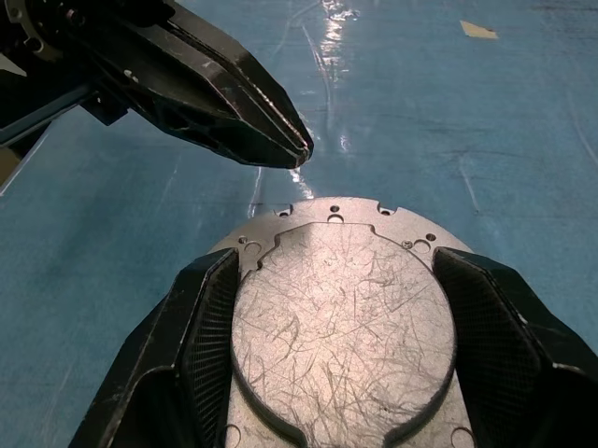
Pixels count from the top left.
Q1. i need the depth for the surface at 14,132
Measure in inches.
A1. 4.2

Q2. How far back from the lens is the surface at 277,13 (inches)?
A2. 11.8

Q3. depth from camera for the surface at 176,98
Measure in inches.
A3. 3.5

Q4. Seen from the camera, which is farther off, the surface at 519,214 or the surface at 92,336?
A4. surface at 519,214

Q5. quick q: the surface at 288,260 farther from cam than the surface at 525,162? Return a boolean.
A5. false

